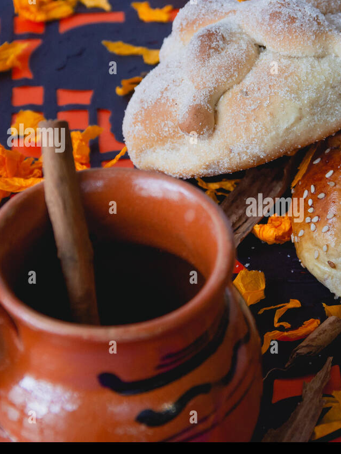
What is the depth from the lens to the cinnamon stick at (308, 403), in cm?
37.7
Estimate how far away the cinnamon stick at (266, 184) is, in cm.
44.6
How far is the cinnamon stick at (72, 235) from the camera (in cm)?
31.3
